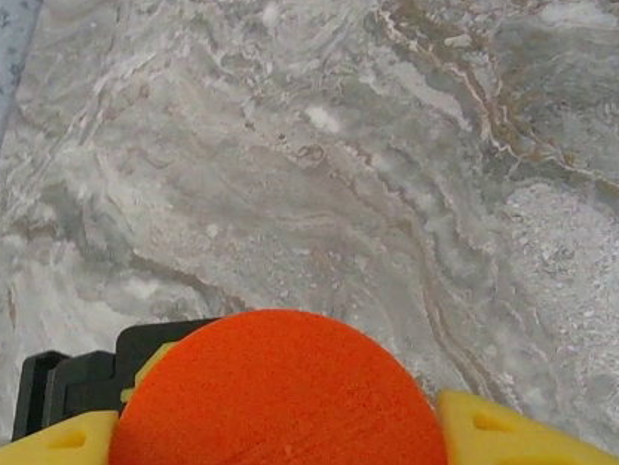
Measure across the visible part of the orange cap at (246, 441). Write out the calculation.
True size ≈ 4.6 cm
Edge pixels: (113, 441), (443, 441)
Apparent size = 443 - 113 = 330 px
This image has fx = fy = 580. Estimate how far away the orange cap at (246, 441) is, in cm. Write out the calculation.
Distance = focal length × true size / apparent size = 580 × 4.6 / 330 = 8.1 cm
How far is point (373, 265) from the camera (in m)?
0.34
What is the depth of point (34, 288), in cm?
55.2
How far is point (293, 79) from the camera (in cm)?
41.5
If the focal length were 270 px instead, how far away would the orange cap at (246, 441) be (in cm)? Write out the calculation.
Distance = focal length × true size / apparent size = 270 × 4.6 / 330 = 3.8 cm
